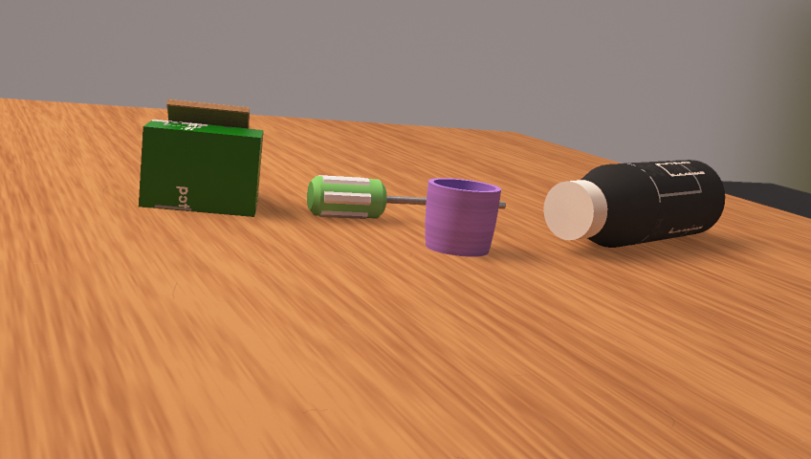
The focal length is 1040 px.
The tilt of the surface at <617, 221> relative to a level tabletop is 77°.
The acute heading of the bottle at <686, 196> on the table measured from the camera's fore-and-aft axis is 41°.
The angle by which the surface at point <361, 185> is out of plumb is 37°.
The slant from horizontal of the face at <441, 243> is 82°.
